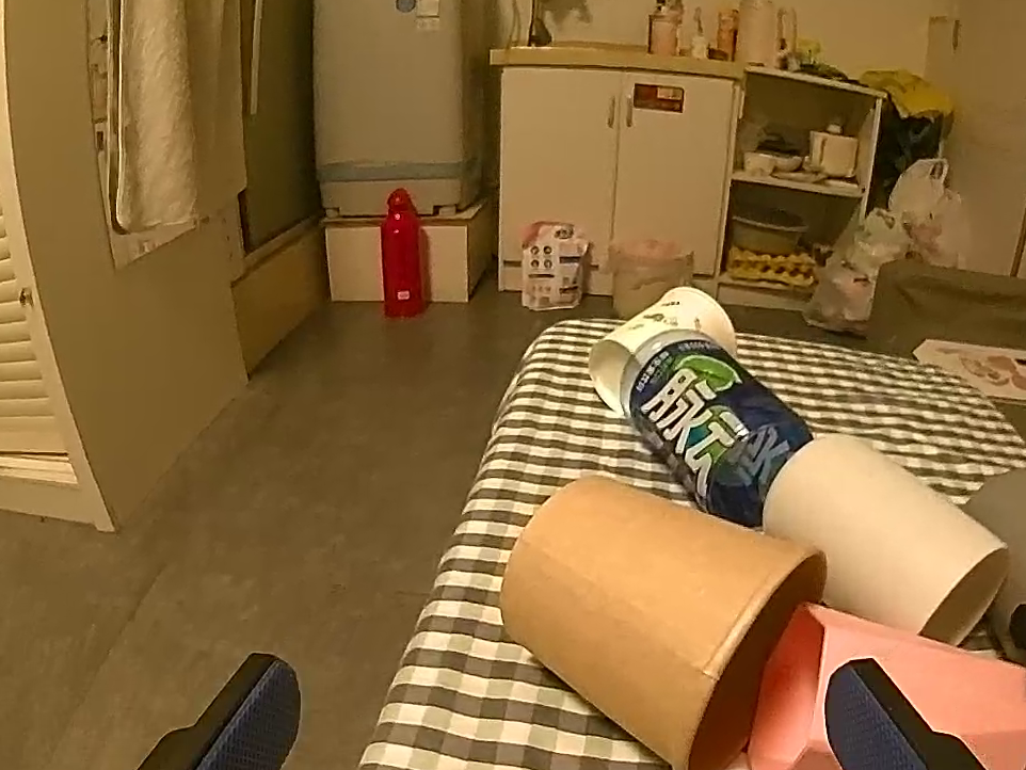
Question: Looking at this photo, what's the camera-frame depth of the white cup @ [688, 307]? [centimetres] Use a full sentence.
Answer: The z-distance from the camera to the white cup @ [688, 307] is 41.8 centimetres.

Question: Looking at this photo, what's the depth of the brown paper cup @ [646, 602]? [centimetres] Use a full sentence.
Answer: The z-distance from the camera to the brown paper cup @ [646, 602] is 18.8 centimetres.

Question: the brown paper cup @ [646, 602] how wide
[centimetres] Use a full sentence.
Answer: Measured across, the brown paper cup @ [646, 602] comes to 7.1 centimetres.

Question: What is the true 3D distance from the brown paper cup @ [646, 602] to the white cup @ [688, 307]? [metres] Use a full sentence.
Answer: The distance from the brown paper cup @ [646, 602] to the white cup @ [688, 307] is 0.280 metres.

